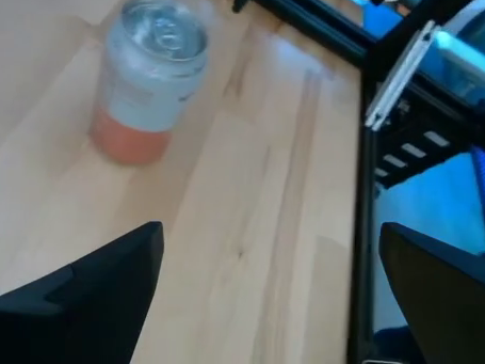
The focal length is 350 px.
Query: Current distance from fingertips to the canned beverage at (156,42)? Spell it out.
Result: Fifteen centimetres
